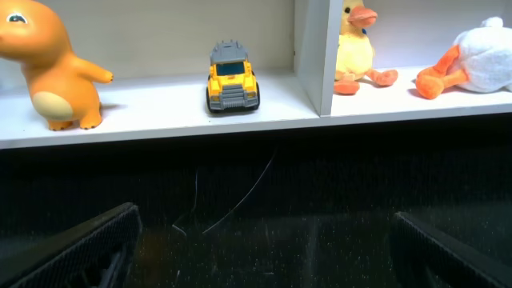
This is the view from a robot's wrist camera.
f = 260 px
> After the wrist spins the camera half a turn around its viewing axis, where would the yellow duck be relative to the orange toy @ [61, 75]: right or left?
Left.
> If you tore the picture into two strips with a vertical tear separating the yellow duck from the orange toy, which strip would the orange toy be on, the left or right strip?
Left.
